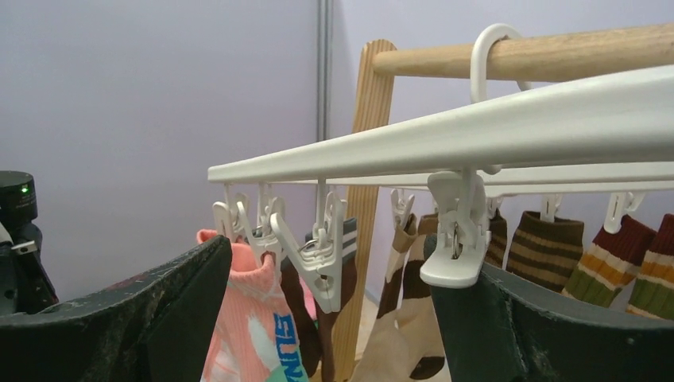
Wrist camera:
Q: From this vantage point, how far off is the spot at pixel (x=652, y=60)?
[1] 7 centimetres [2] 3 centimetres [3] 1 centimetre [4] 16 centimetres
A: 4
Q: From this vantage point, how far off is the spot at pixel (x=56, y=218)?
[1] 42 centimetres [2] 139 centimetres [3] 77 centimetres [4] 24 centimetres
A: 3
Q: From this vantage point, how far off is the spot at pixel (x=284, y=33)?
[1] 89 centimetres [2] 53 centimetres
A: 1
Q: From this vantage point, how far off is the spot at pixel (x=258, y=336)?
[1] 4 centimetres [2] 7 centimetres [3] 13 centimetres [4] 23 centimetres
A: 4
